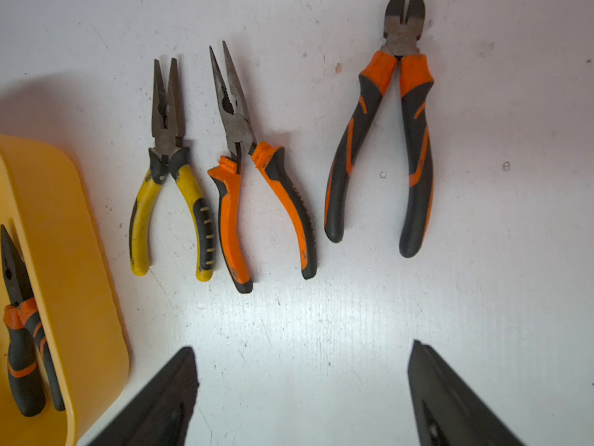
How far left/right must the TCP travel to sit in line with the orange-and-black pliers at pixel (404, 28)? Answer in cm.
right by 5.7 cm
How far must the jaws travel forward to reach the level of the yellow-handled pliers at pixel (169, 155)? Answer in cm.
15.7 cm
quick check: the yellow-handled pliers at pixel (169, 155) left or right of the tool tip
left
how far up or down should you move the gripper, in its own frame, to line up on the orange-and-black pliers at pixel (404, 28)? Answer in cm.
up by 8.9 cm
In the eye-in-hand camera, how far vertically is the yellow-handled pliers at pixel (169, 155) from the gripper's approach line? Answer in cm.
up by 0.7 cm
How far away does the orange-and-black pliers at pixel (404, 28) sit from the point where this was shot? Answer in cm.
19.0 cm
